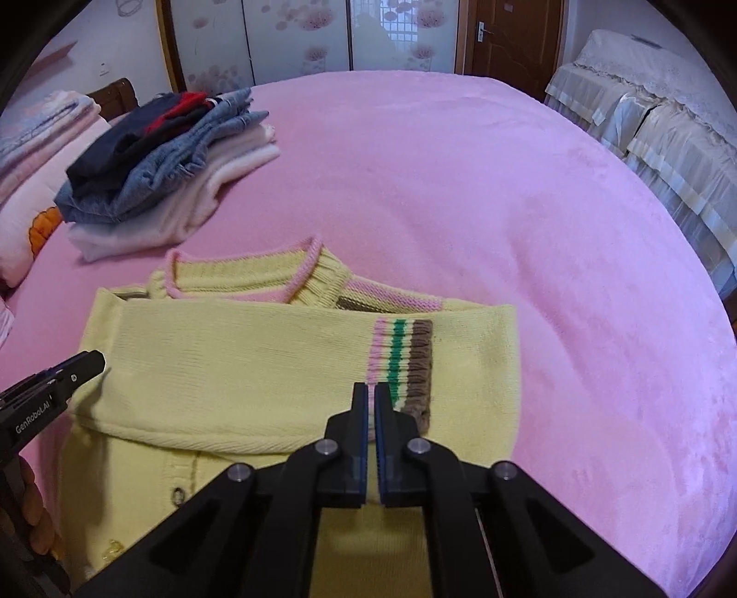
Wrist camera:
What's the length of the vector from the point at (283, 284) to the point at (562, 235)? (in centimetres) ~26.3 centimetres
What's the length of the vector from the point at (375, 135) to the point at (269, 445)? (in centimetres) ~41.6 centimetres
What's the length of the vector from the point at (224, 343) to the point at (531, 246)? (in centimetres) ~25.8 centimetres
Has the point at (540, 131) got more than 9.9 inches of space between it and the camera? Yes.
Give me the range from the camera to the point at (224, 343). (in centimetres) The camera is 15.7 centimetres from the point at (224, 343).
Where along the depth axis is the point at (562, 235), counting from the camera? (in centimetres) 22.7 centimetres, roughly.
